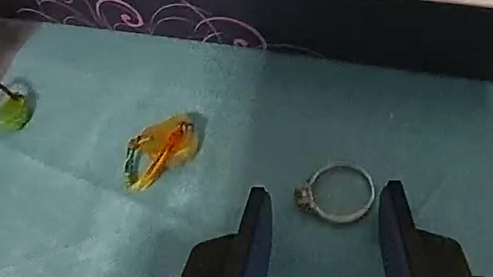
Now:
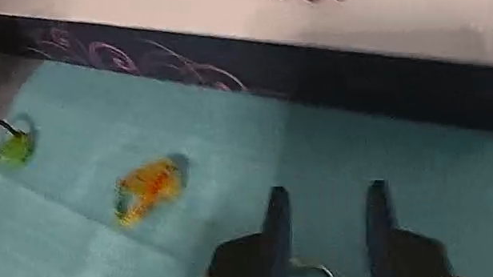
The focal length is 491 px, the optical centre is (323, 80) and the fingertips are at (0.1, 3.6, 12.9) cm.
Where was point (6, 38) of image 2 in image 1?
out of view
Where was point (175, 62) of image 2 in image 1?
[189, 15]
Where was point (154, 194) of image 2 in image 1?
[168, 153]
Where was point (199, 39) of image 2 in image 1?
out of view
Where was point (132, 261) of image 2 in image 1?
[142, 228]
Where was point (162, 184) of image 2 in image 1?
[177, 142]
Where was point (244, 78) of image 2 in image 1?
[264, 31]
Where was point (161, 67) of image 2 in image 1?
[173, 23]
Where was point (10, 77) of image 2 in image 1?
[7, 40]
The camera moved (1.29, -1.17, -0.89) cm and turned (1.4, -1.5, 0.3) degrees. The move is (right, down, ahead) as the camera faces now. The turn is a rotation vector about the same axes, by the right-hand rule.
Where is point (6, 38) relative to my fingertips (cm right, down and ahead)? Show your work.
Match in image 1: out of view, so can't triangulate
Depth ≈ 21.0 cm
Right of the camera ≈ -16.0 cm
Down from the camera ≈ -2.1 cm
From the fingertips = (right, down, depth) - fingertips = (-16.0, -2.1, 21.0) - (0.1, 3.6, 12.9) = (-16.1, -5.7, 8.1) cm
If I closed now, would that point be between the fingertips? no
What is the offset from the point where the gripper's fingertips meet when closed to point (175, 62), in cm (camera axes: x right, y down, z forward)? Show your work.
Match in image 1: (189, 15)
Lens distortion: small
Without the rotation = (189, 15) rotated by (-1.4, 1.5, -0.3) degrees = (203, 28)
Shift in y = 28 - 62 = -34 px
Pixels from centre = 28 - 80 = -52 px
Depth = (focal length * move down - pixels from centre * move ahead) / shift = (491 * (-1.17) - (-52) * (-0.89)) / (-34) = (-574.47 - 46.28) / (-34) = -620.75 / (-34) = 18.3 cm
Right of the camera ≈ -5.7 cm
Down from the camera ≈ -0.7 cm
From the fingertips = (right, down, depth) - fingertips = (-5.7, -0.7, 18.3) - (0.1, 3.6, 12.9) = (-5.8, -4.3, 5.4) cm
If I closed now, would that point be between the fingertips? no
